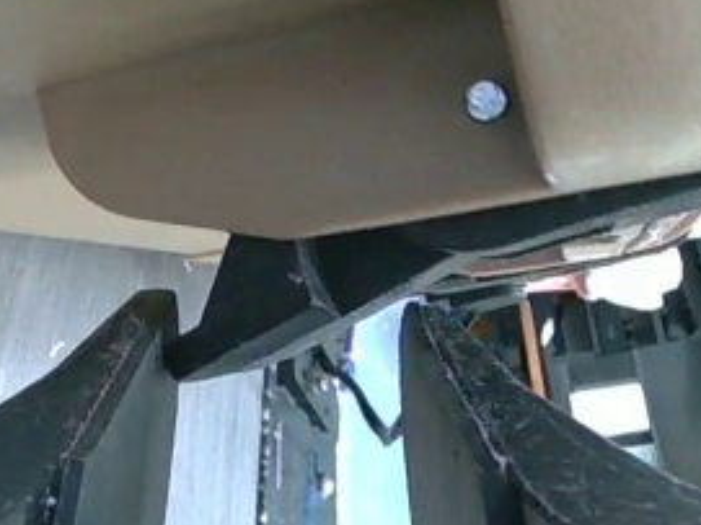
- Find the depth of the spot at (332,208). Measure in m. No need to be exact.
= 0.11
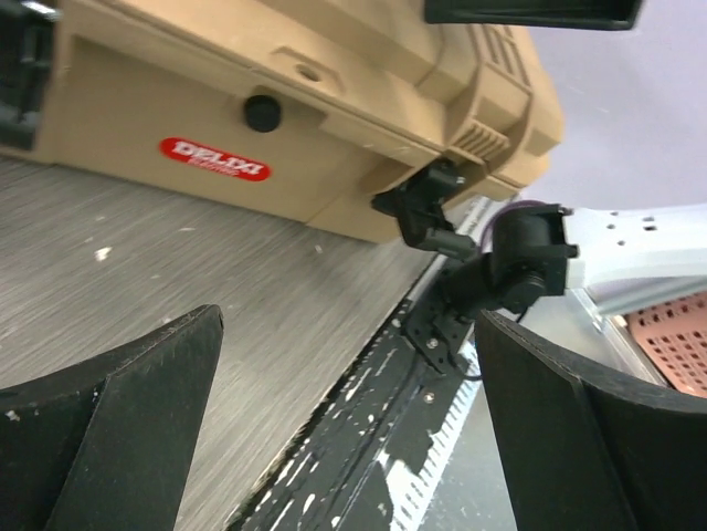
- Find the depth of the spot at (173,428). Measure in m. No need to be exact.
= 0.11
